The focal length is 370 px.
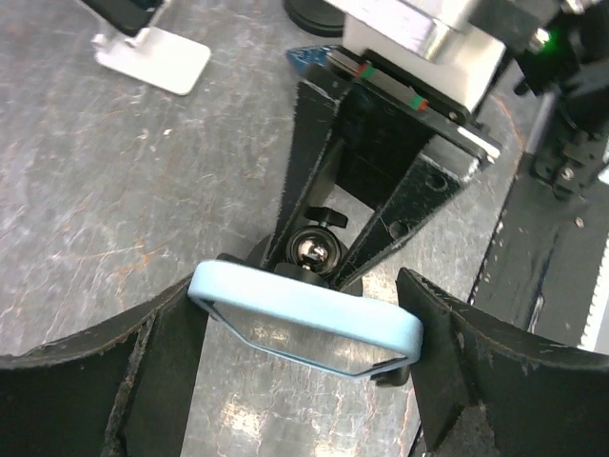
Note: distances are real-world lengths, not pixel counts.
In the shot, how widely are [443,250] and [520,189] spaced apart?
11.5 cm

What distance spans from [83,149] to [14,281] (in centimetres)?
13.9

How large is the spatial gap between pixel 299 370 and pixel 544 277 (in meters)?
0.263

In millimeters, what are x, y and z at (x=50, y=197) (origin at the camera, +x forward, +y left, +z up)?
(360, 252, 32)

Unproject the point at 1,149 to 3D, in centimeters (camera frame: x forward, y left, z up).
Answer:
(36.8, 30.8, 8.1)

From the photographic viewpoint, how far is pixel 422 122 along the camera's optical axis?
0.139 metres

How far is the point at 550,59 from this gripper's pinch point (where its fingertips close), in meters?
0.186

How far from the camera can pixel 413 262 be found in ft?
1.222

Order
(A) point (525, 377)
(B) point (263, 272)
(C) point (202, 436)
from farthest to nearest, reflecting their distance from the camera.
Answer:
(C) point (202, 436) → (B) point (263, 272) → (A) point (525, 377)

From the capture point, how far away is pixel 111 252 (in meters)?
0.351

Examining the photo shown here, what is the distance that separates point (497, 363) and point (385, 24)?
0.279ft

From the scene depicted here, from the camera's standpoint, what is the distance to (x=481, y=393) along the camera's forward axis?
3.07 inches

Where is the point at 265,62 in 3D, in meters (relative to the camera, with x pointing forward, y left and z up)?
(0.419, 0.050, 0.189)

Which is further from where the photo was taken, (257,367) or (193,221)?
(193,221)

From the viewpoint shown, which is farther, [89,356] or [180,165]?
[180,165]

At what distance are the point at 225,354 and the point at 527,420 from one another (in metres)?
0.306

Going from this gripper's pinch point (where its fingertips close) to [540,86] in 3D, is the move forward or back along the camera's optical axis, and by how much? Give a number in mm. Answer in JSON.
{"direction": "forward", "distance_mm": 71}

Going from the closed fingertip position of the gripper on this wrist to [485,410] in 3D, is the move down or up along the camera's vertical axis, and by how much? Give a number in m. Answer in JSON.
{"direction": "down", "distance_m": 0.019}

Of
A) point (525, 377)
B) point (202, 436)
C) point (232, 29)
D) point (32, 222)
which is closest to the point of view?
point (525, 377)

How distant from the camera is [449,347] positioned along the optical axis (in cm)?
9.5

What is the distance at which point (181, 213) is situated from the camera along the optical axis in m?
0.366

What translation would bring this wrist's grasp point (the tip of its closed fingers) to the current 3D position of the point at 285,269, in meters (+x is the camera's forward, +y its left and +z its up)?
(0.023, 0.009, 0.000)

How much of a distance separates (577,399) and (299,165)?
0.142 meters

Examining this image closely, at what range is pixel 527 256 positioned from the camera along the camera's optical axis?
38.0 centimetres

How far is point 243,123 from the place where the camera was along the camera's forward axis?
1.302ft

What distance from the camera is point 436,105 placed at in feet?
0.471

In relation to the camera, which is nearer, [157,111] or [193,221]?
[193,221]
